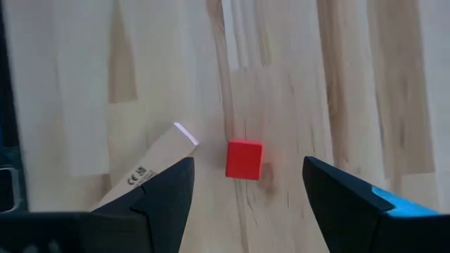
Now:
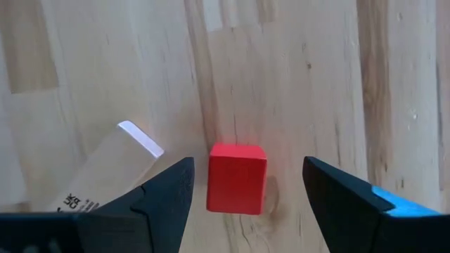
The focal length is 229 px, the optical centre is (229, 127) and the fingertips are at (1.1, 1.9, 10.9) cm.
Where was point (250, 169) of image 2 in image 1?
[253, 154]
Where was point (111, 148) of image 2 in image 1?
[168, 138]
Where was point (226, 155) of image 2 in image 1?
[238, 145]
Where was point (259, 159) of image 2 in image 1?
[258, 145]
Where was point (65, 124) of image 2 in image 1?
[139, 123]
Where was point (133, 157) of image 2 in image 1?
[181, 143]
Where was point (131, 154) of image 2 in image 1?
[180, 142]
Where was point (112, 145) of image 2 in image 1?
[168, 137]
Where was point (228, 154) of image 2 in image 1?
[240, 144]
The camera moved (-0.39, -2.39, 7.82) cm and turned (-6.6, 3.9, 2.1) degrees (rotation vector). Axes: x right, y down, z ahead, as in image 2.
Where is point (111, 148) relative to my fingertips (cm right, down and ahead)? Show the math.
In image 1: (168, 138)
Lens distortion: small
Corrected for the turn = (168, 138) rotated by (6.6, -3.9, -2.1) degrees = (151, 114)
Shift in x = 151 - 111 = 40 px
Pixels from centre = 151 - 229 = -78 px
Depth = (focal length × move right - pixels from centre × move ahead) / shift = (229 × (-0.39) - (-78) × 7.82) / 40 = (-89.31 - (-609.96)) / 40 = 520.65 / 40 = 13.0 cm
Right of the camera = (x - centre x) × depth / focal length = (111 - 229) × 13.0 / 229 = -6.7 cm
Down from the camera = (y - centre y) × depth / focal length = (148 - 127) × 13.0 / 229 = 1.2 cm
From the fingertips = (right, down, depth) - fingertips = (-6.7, 1.2, 13.0) - (1.1, 1.9, 10.9) = (-7.8, -0.7, 2.1) cm
Between the fingers? no
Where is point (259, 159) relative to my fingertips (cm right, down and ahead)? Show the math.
In image 1: (258, 145)
Lens distortion: small
Corrected for the turn = (258, 145) rotated by (6.6, -3.9, -2.1) degrees = (242, 118)
Shift in y = 118 - 159 = -41 px
Pixels from centre = 118 - 127 = -9 px
Depth = (focal length × move down - pixels from centre × move ahead) / shift = (229 × (-2.39) - (-9) × 7.82) / (-41) = (-547.31 - (-70.38)) / (-41) = -476.93 / (-41) = 11.6 cm
Right of the camera = (x - centre x) × depth / focal length = (259 - 229) × 11.6 / 229 = 1.5 cm
Down from the camera = (y - centre y) × depth / focal length = (159 - 127) × 11.6 / 229 = 1.6 cm
From the fingertips = (right, down, depth) - fingertips = (1.5, 1.6, 11.6) - (1.1, 1.9, 10.9) = (0.4, -0.3, 0.7) cm
Between the fingers? maybe
